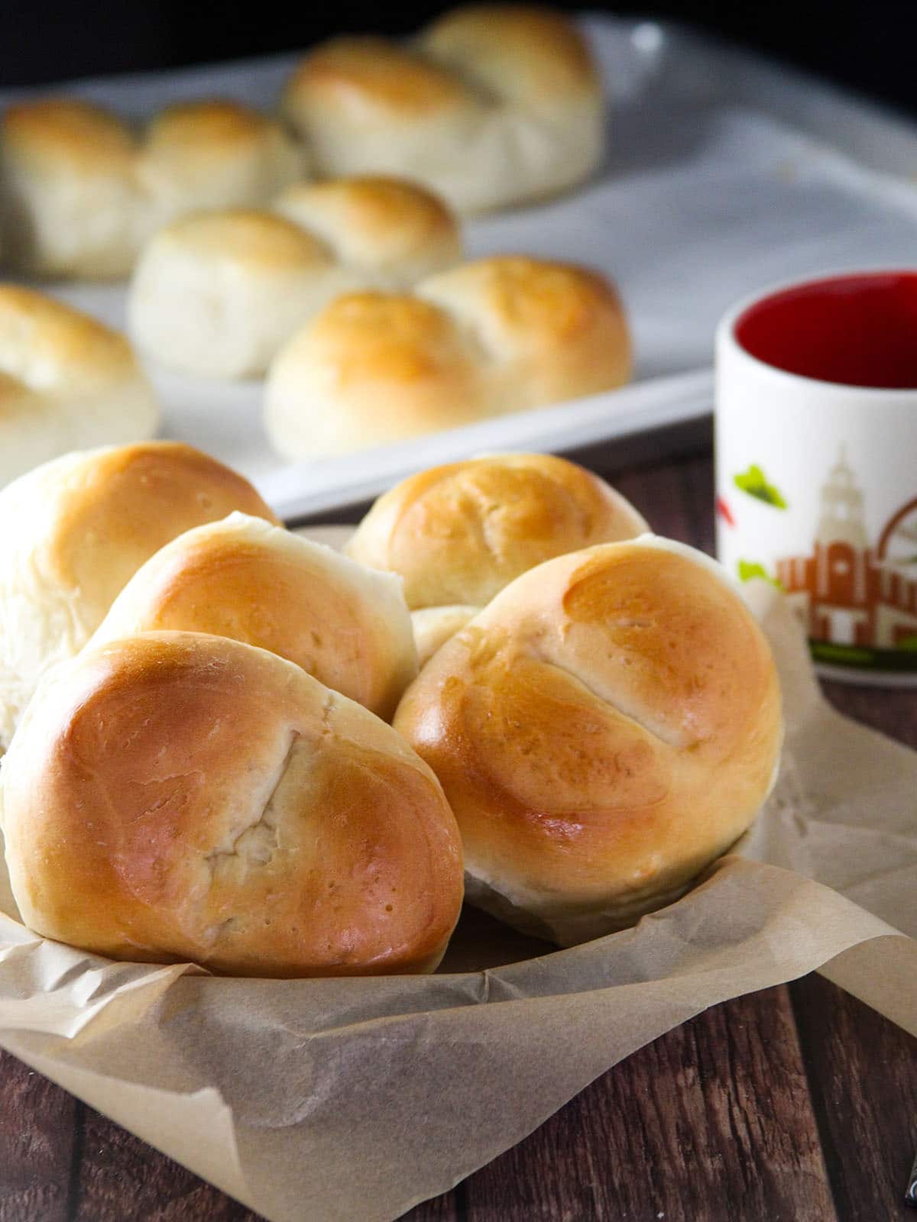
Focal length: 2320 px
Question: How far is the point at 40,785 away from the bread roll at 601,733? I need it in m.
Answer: They're about 0.113 meters apart.

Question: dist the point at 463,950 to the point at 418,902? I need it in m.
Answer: Roughly 0.037 meters in a straight line.

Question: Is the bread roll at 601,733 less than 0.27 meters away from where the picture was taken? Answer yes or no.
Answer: no

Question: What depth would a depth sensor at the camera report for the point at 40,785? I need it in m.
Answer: Its depth is about 0.452 meters.

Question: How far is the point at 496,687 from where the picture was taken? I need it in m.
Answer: About 0.481 meters.

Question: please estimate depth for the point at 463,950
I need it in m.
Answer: Roughly 0.488 meters.

